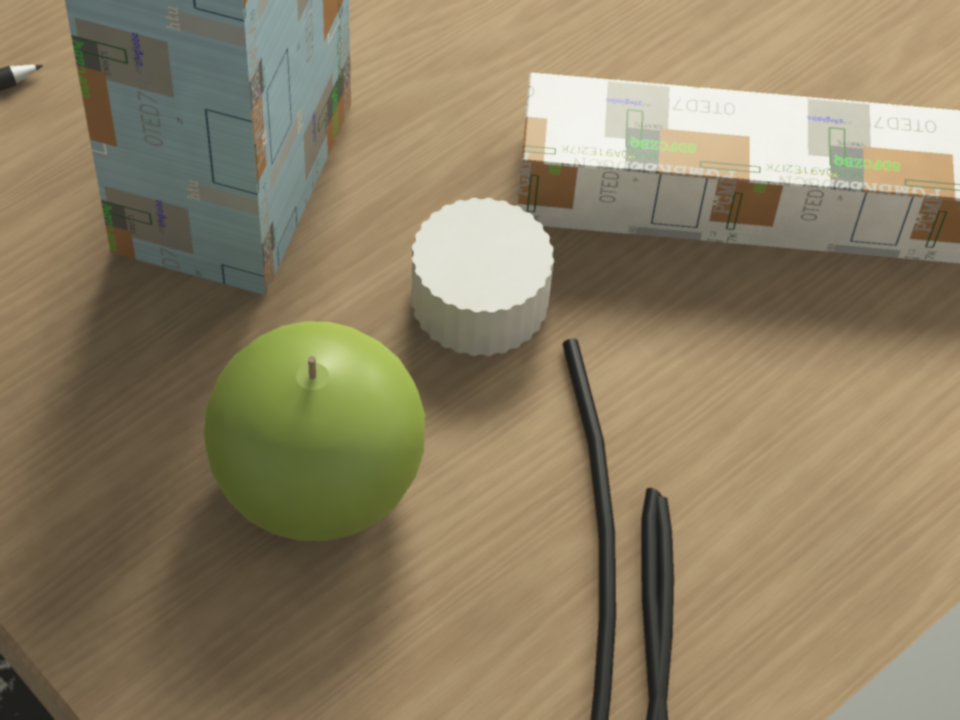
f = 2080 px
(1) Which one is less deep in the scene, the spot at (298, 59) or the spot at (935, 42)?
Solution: The spot at (298, 59).
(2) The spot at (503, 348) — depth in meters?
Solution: Approx. 0.763 m.
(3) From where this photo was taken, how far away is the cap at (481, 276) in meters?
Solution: Approx. 0.750 m.
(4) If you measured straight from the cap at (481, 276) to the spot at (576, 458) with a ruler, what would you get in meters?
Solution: Approx. 0.074 m.
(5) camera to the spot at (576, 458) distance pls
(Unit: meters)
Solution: Approx. 0.742 m.
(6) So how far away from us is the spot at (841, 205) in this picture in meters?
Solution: Approx. 0.773 m.
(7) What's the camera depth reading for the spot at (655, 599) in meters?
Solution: Approx. 0.706 m.
